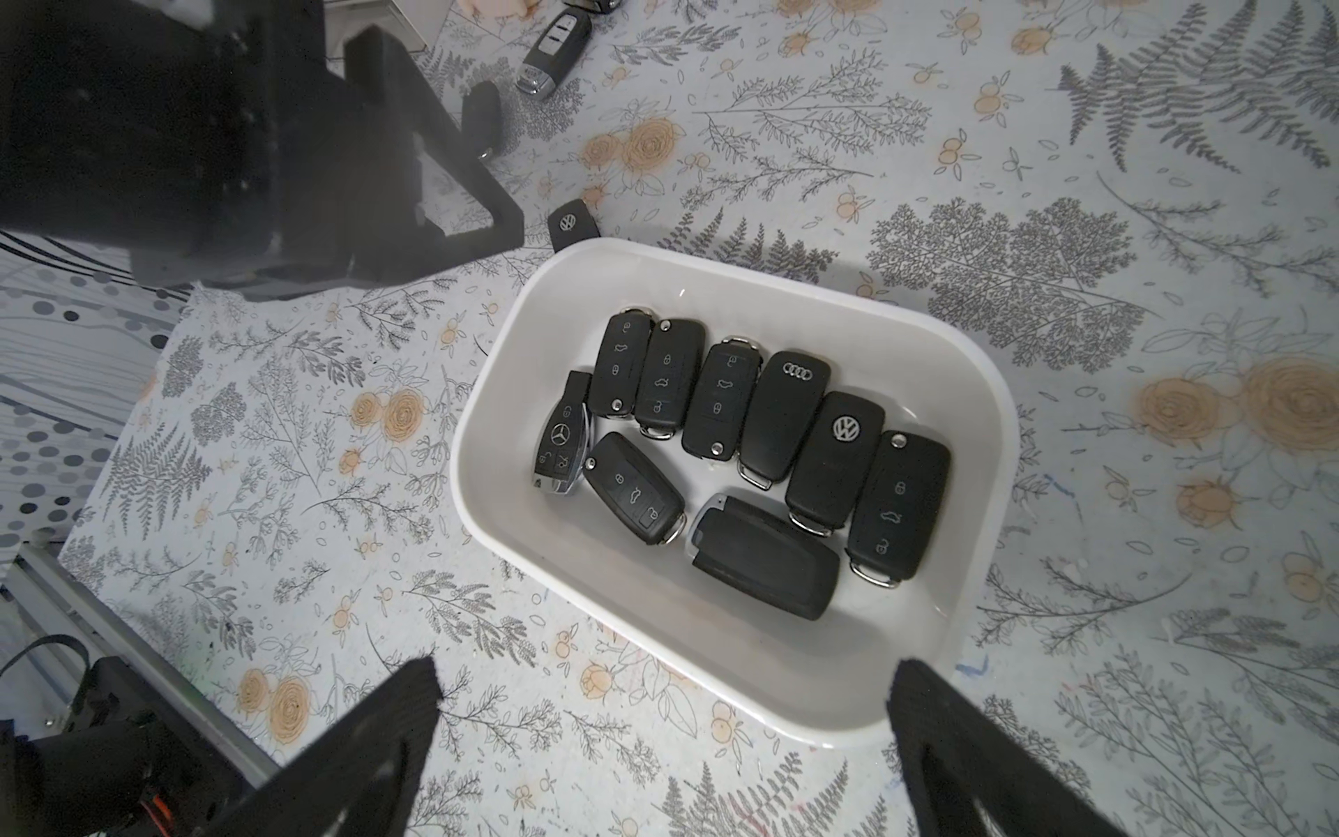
1. which way does the shallow white rectangular storage box located at [806, 675] move in the image to get to the car key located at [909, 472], up or down?
up
2. Is the width of the shallow white rectangular storage box located at [806, 675] over 10 cm? Answer yes or no.
Yes.
3. Should the car key be slid right or left to be centred horizontally, assuming the camera doesn't move?
left
